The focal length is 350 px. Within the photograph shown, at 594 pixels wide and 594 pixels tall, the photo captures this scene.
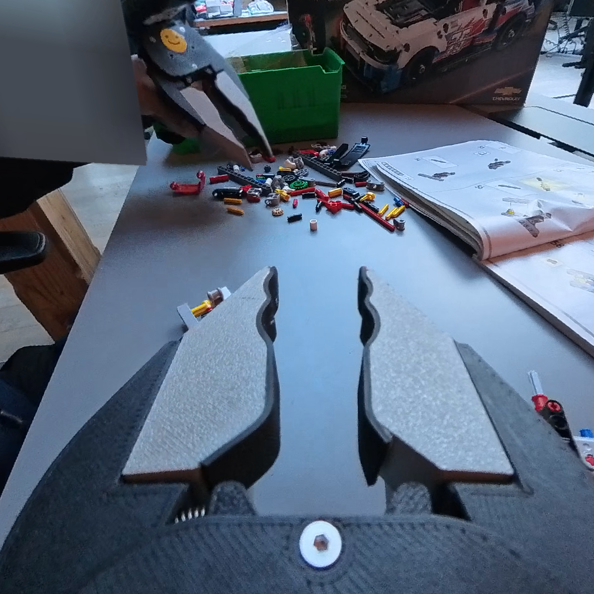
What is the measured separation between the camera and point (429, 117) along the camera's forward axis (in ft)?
2.03

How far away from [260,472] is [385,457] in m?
0.03

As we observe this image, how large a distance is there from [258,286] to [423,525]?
0.278 feet

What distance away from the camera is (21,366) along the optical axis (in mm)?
400

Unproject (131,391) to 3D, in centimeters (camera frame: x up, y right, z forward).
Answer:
(-2.1, -3.7, 8.0)

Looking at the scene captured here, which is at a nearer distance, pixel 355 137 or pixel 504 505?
pixel 504 505

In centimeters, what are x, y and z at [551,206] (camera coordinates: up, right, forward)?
(8.0, 22.8, 29.9)

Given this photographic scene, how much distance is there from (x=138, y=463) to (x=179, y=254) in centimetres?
30.4

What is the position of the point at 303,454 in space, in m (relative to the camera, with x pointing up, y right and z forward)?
(-0.083, 0.004, 0.182)

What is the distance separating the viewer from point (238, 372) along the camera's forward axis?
85 mm

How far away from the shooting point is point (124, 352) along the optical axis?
0.26 meters

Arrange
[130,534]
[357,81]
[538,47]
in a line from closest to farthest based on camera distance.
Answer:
[130,534] → [538,47] → [357,81]

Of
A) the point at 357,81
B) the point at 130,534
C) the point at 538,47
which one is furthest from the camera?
the point at 357,81

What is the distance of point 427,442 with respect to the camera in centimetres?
6.6

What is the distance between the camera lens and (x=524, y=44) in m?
0.58

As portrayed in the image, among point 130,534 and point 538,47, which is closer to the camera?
point 130,534

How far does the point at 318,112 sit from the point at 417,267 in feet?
1.21

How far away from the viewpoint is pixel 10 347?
1319 mm

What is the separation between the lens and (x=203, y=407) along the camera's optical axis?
7.6 cm

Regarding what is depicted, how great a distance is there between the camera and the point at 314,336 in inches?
9.66

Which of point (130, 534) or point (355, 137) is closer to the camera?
point (130, 534)

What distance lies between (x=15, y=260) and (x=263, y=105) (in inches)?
15.05

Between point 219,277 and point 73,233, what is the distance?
95.7 cm
